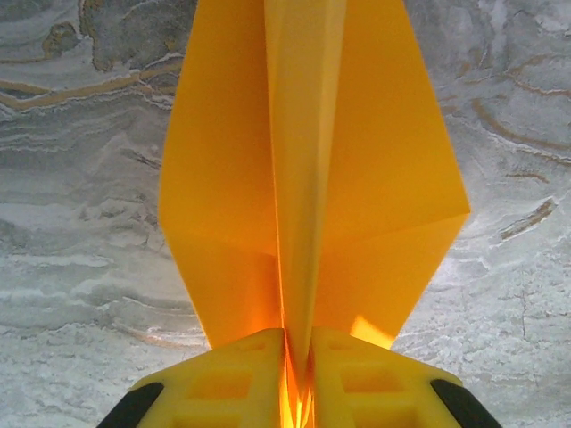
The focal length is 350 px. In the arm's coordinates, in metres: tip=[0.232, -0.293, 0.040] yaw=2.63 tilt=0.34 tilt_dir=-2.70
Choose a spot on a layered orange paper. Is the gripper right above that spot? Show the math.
Layered orange paper: at (314, 209)
Where the gripper would land: (294, 346)
Error right in the picture ≈ 0.001 m
Error up in the picture ≈ 0.039 m
Picture right, in the arm's axes = (cos(yaw), sin(yaw)) = (cos(2.63), sin(2.63)) = (-0.872, 0.490)
Picture up, in the arm's axes = (-sin(yaw), cos(yaw)) = (-0.490, -0.872)
Move = error right × picture right + error up × picture up = 0.001 × (-0.872, 0.490) + 0.039 × (-0.490, -0.872) = (-0.020, -0.034) m
Target = tip + move = (0.232, -0.293) + (-0.020, -0.034) = (0.212, -0.327) m
Distance to move = √((-0.020)² + (-0.034)²) = 0.039 m
Lined up (within 0.02 m)? 0.039 ≥ 0.02, so no
